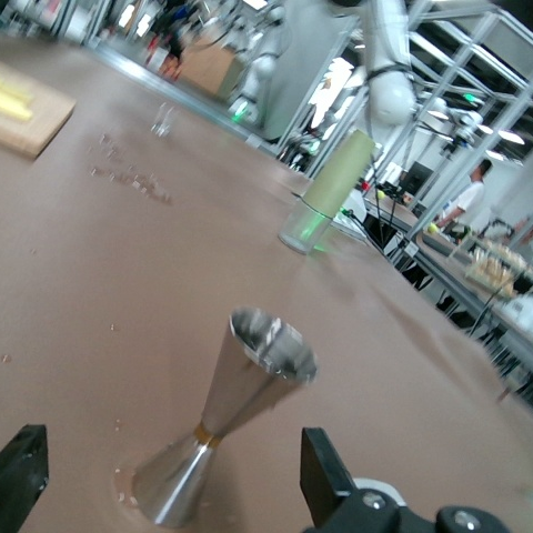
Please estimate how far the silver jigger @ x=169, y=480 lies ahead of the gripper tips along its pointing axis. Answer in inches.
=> 2.2 inches
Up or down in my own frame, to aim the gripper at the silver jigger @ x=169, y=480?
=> Down
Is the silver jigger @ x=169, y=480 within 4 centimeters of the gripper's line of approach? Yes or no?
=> No
